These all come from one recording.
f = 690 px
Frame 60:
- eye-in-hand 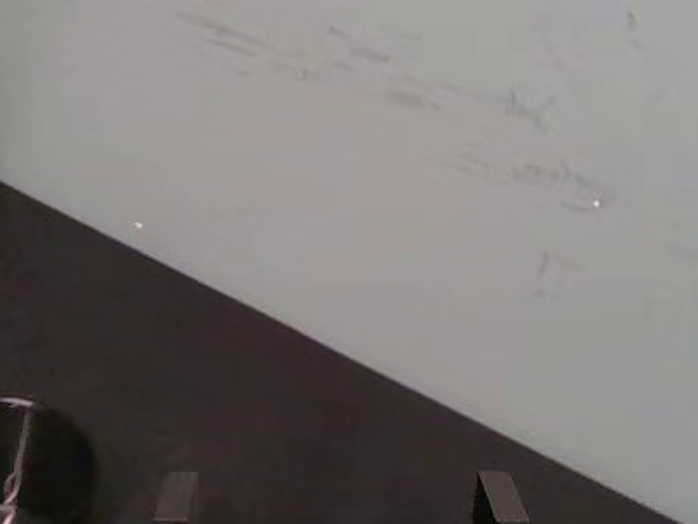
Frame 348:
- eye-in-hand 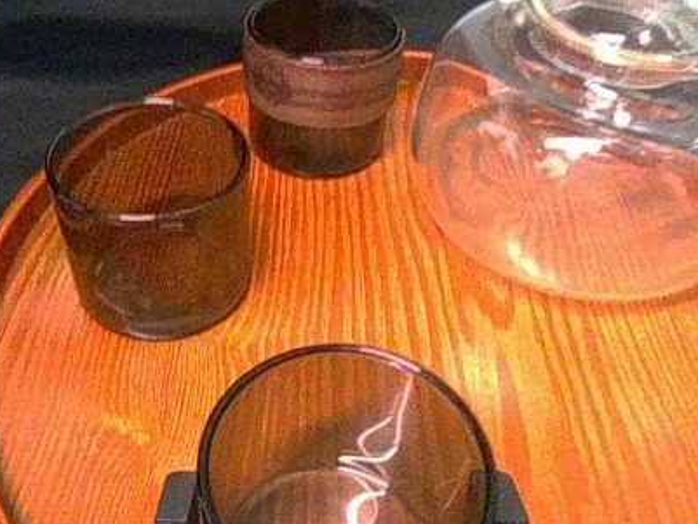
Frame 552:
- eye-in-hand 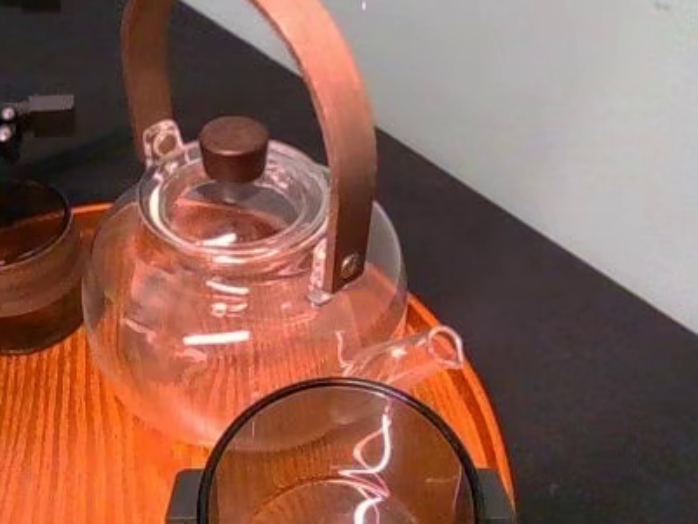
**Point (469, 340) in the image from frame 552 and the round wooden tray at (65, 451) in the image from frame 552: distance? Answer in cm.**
Around 20.0 centimetres.

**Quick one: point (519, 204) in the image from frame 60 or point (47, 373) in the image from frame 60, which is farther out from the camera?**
It's point (519, 204) in the image from frame 60.

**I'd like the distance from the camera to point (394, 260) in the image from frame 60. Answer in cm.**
That's 43.5 centimetres.

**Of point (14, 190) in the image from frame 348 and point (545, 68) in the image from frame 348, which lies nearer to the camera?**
That would be point (545, 68) in the image from frame 348.

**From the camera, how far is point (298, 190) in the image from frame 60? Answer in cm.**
Looks like 43.5 centimetres.

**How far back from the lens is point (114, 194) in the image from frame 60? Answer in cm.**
That's 47.2 centimetres.

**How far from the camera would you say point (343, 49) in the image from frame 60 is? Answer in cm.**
40.0 centimetres from the camera.

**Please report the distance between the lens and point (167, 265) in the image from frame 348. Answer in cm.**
Roughly 22.1 centimetres from the viewpoint.

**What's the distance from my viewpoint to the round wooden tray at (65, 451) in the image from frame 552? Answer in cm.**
Approximately 28.5 centimetres.

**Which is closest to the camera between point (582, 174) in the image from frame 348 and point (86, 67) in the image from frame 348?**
The closer one is point (582, 174) in the image from frame 348.

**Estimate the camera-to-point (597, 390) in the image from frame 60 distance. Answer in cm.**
Estimated at 42.9 centimetres.

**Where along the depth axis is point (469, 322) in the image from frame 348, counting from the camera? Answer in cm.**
Depth: 26.1 centimetres.

